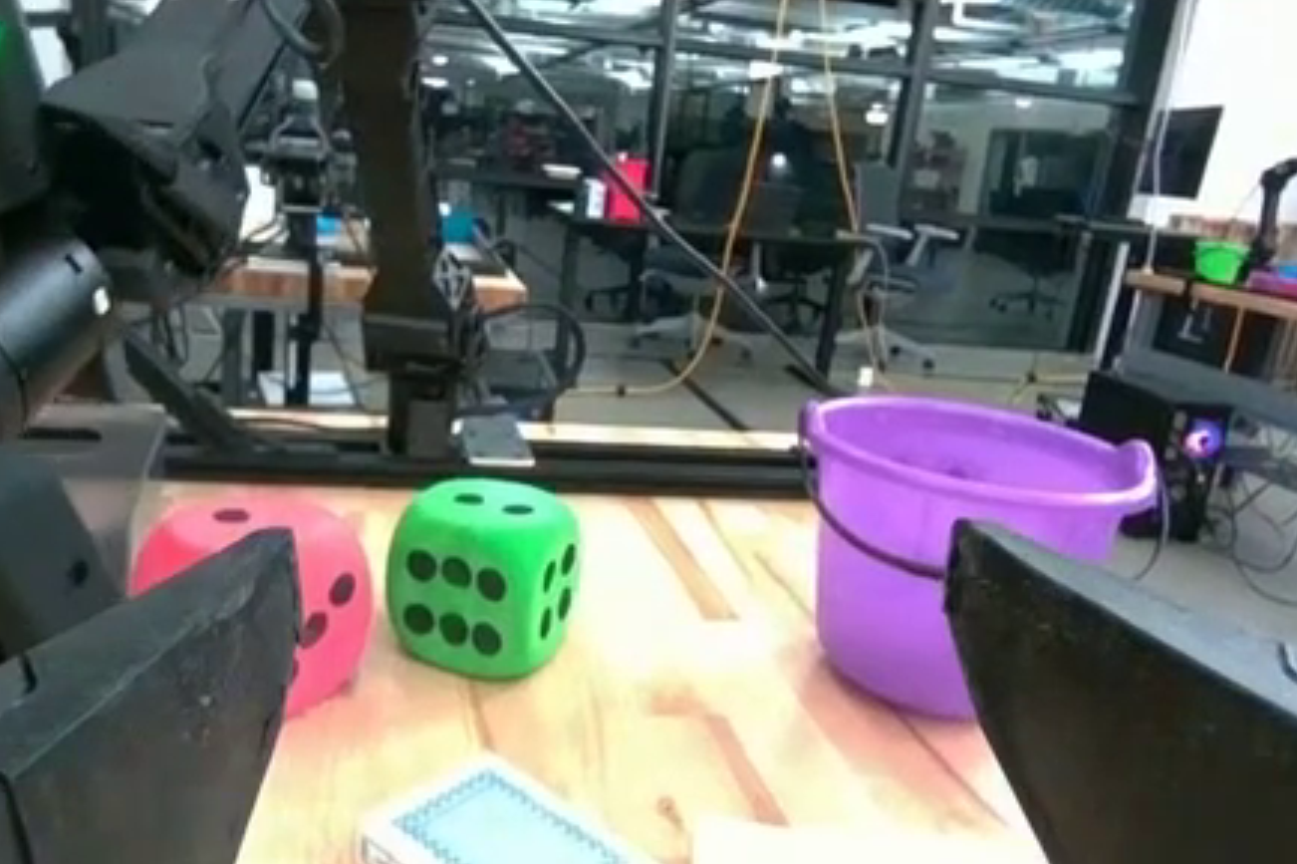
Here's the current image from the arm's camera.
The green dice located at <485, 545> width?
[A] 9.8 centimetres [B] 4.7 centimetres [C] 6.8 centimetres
A
